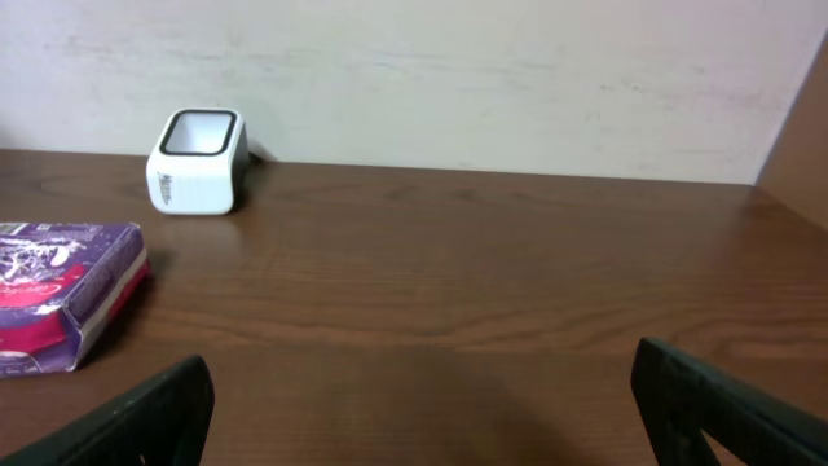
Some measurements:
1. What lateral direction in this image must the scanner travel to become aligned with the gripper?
Right.
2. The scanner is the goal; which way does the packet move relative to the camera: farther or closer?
Farther.
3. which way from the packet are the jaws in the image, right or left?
Right.
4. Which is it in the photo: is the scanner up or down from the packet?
Up.
